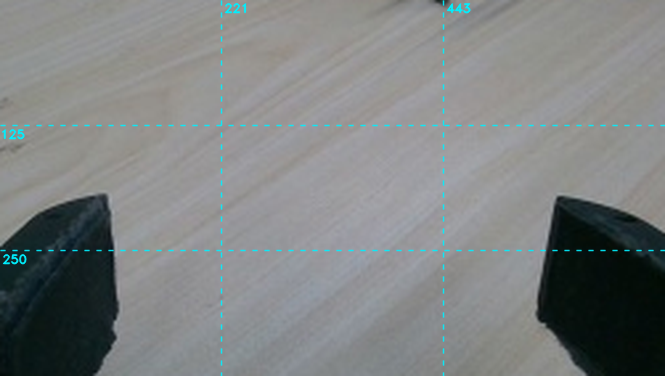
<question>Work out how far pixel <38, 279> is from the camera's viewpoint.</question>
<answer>6.9 centimetres</answer>
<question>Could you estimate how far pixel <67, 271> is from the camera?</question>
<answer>7.6 centimetres</answer>
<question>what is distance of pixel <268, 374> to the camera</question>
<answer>15.5 centimetres</answer>
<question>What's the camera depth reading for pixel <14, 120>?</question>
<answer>21.0 centimetres</answer>
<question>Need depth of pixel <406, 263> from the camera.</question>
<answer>18.1 centimetres</answer>
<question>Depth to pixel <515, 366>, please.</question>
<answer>16.1 centimetres</answer>
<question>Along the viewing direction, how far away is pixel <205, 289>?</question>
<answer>17.0 centimetres</answer>
